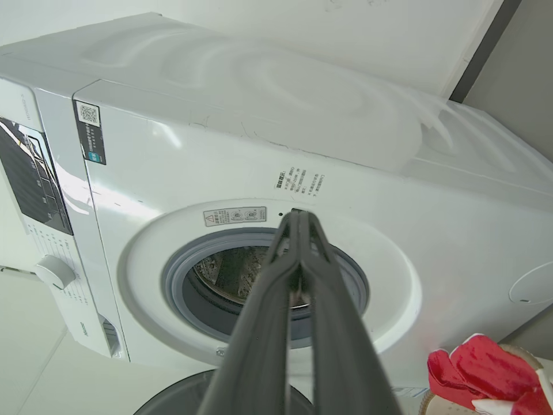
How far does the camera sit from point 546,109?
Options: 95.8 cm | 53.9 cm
53.9 cm
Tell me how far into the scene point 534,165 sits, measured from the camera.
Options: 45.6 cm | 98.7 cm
45.6 cm
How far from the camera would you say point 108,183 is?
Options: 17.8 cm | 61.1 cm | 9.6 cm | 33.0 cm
33.0 cm
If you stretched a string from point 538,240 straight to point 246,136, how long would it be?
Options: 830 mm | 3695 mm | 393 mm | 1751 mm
393 mm
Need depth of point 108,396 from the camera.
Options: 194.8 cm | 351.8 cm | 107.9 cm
107.9 cm
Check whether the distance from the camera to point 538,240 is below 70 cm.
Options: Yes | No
Yes
